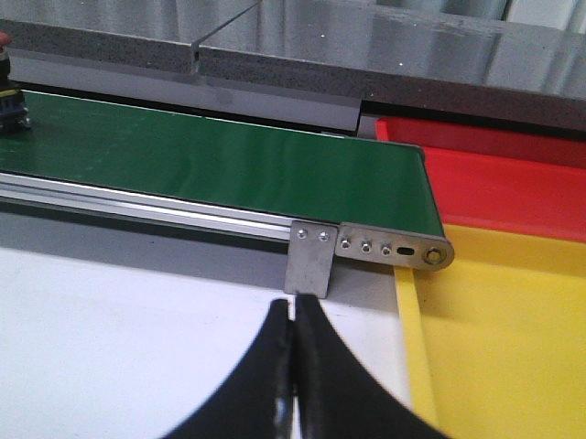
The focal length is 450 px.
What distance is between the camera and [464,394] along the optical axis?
0.941ft

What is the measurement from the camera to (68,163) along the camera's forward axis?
0.34 m

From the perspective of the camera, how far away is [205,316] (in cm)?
32.3

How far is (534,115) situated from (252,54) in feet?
1.18

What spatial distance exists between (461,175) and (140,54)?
1.428ft

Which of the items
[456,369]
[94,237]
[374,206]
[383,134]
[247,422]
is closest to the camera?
[247,422]

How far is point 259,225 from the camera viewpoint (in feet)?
1.06

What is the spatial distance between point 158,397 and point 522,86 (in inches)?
21.36

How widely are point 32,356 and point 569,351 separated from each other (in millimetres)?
362

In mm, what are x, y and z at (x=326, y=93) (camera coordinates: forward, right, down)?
(588, 47, -150)

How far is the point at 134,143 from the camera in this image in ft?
1.26

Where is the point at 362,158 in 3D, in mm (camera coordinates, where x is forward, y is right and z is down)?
(407, 65, -46)

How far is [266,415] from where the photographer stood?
0.07 metres

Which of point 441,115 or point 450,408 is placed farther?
point 441,115

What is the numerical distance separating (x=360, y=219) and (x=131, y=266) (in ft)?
0.60

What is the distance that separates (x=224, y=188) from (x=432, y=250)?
0.510ft

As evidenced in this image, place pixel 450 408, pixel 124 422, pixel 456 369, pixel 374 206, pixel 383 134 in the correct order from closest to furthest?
pixel 124 422, pixel 450 408, pixel 456 369, pixel 374 206, pixel 383 134

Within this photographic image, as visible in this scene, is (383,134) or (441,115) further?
(441,115)

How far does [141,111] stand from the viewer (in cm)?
44.6

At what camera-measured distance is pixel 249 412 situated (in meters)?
0.07

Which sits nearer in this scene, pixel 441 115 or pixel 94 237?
pixel 94 237

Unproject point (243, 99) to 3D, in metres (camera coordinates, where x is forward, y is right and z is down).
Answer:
(0.621, -0.064, -0.151)

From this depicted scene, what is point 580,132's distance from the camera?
1.909 ft
